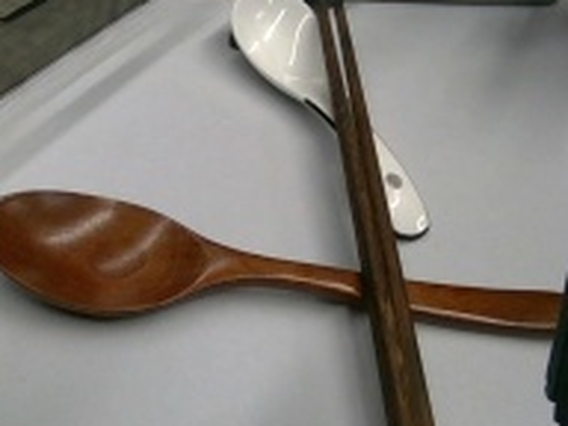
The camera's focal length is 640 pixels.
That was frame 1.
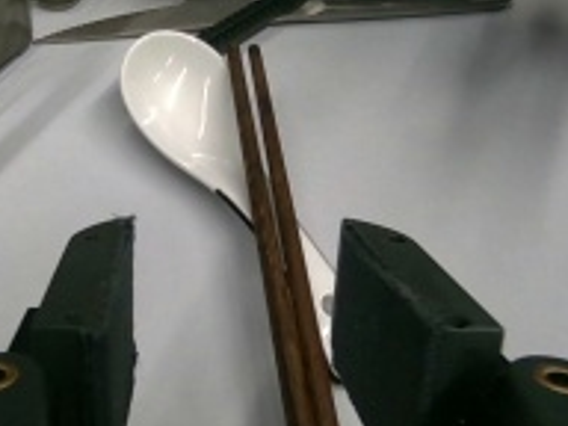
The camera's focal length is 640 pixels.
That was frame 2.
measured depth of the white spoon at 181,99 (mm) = 217
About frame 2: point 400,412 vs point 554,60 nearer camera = point 400,412
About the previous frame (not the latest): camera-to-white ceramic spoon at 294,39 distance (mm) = 280
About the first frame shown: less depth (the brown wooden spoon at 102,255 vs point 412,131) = brown wooden spoon at 102,255
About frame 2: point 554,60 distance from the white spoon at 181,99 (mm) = 179
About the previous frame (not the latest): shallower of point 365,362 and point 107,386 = point 107,386
